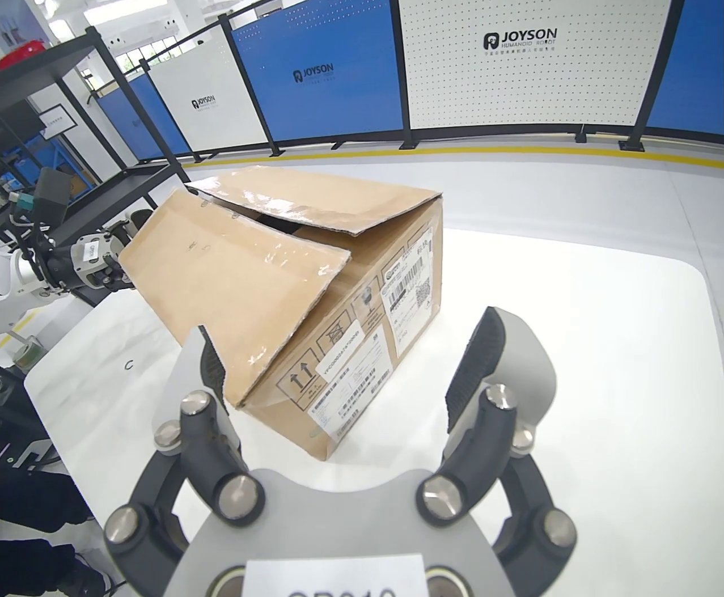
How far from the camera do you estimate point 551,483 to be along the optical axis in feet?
0.752

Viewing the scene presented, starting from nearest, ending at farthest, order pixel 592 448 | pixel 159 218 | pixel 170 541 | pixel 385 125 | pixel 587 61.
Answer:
pixel 170 541 < pixel 592 448 < pixel 159 218 < pixel 587 61 < pixel 385 125

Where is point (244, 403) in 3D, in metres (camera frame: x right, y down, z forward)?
(-0.067, 0.060, 0.154)

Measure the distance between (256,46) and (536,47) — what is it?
2050mm

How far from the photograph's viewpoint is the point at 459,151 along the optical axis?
6.517 feet

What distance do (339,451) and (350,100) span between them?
2.553m

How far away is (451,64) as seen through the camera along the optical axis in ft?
5.624

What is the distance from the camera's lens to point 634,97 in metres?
1.439

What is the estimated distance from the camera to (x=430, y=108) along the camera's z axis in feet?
6.429

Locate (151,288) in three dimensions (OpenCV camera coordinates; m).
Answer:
(-0.195, -0.008, 0.246)

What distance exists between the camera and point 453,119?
195.3cm

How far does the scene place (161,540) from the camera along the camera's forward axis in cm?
6.0

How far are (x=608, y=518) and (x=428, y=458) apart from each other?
148 millimetres

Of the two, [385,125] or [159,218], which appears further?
[385,125]

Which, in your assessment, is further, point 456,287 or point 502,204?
point 502,204

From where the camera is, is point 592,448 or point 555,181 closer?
point 592,448

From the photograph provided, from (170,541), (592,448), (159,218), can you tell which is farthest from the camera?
(159,218)

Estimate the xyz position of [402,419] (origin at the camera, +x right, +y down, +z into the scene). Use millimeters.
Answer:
(43, 128, 290)

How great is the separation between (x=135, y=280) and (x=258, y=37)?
276.2 centimetres

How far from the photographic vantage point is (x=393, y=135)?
2.225 meters

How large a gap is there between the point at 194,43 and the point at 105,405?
338.7 centimetres

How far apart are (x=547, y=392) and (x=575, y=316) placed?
30.7 cm

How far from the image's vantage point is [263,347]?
0.162 m
